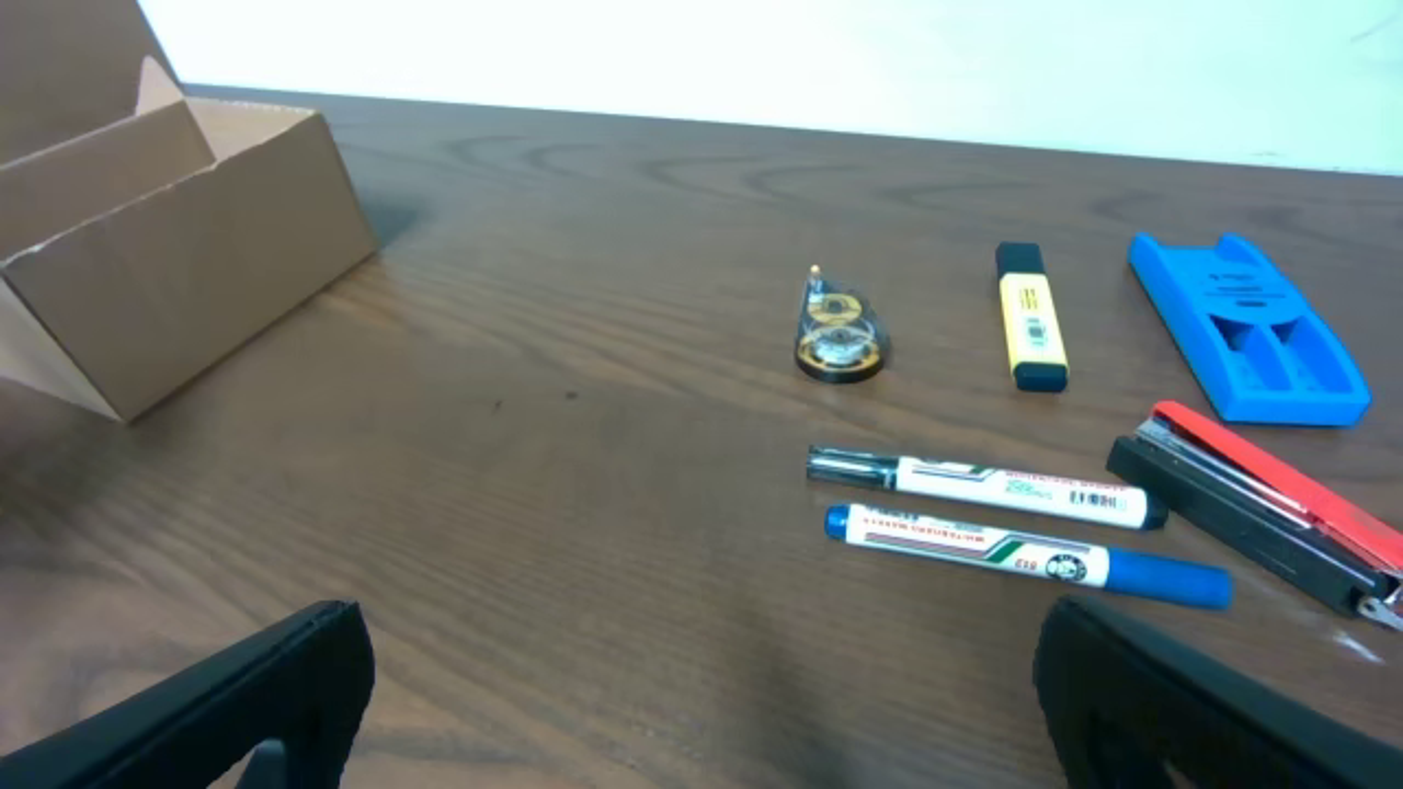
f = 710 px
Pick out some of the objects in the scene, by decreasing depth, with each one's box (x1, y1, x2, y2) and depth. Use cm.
1. cardboard box: [0, 0, 375, 421], 36.4 cm
2. yellow and black highlighter: [995, 241, 1070, 392], 34.6 cm
3. blue plastic holder: [1129, 235, 1370, 427], 32.7 cm
4. blue marker: [824, 504, 1234, 609], 24.9 cm
5. red and black stapler: [1107, 401, 1403, 631], 24.5 cm

